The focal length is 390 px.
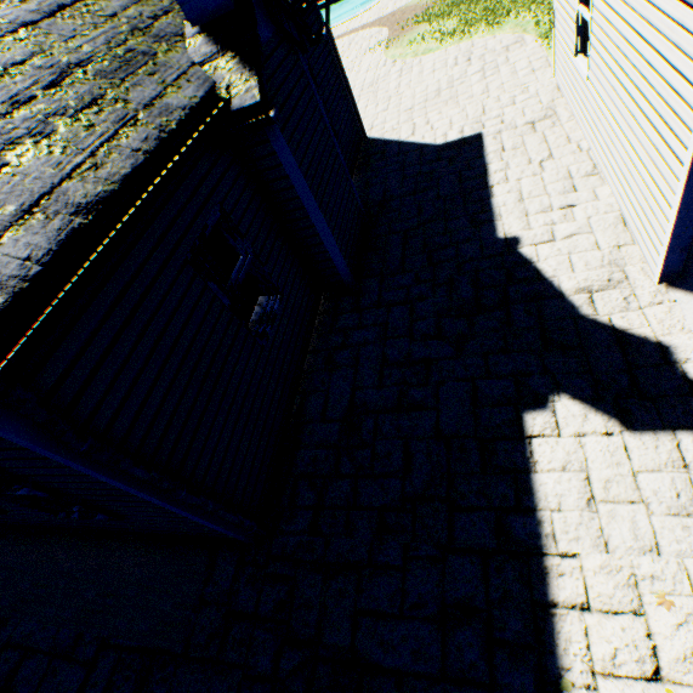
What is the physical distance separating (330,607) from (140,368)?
2931mm

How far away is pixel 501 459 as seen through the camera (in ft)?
13.5

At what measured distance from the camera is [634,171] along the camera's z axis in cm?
484

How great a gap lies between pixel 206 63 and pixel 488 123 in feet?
21.7

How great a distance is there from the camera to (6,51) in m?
3.62

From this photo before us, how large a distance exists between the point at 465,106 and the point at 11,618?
41.9 ft

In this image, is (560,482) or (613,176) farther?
(613,176)

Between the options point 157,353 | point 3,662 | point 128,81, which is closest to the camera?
point 157,353

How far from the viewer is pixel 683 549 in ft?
10.3

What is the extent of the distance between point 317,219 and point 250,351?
228cm

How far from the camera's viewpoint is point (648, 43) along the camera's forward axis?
13.0 feet

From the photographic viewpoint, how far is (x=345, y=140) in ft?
30.0

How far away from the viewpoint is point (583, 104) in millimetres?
6702

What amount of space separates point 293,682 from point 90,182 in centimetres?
465

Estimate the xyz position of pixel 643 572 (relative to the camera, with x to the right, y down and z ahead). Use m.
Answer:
(2.46, 1.86, 3.16)

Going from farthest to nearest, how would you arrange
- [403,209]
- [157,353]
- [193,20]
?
[403,209]
[193,20]
[157,353]

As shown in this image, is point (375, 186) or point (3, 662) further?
point (375, 186)

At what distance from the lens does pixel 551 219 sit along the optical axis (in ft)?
19.7

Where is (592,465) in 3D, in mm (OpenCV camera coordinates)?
(2432, 1166, 3752)

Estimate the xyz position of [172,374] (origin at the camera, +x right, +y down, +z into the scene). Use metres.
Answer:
(-1.63, 0.26, 3.75)

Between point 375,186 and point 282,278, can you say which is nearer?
point 282,278

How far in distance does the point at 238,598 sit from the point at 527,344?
4.45 meters

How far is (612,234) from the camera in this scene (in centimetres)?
535
